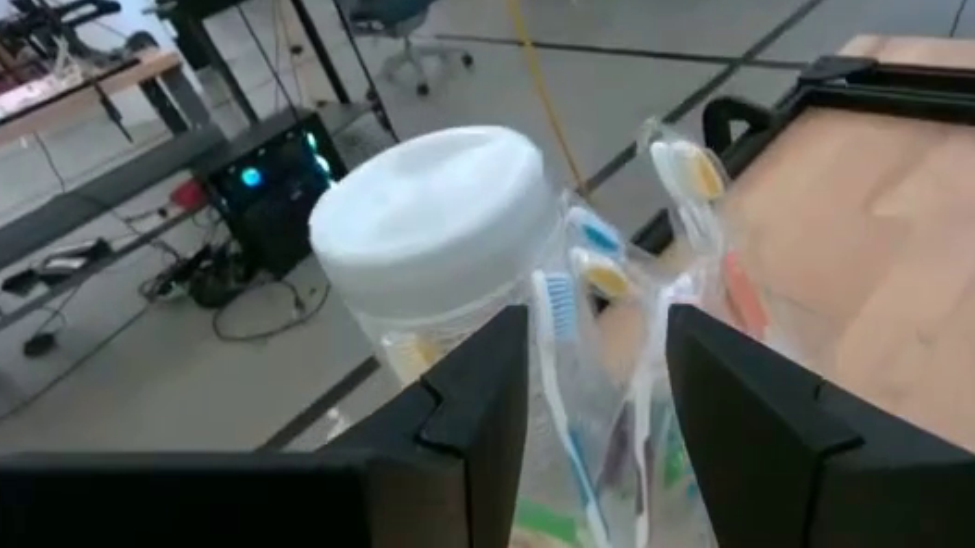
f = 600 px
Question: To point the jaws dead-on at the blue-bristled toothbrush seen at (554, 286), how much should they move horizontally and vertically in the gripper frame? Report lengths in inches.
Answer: 0.2 inches to the left; 1.8 inches down

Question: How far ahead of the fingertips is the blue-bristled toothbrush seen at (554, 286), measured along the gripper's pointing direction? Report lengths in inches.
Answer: about 4.4 inches

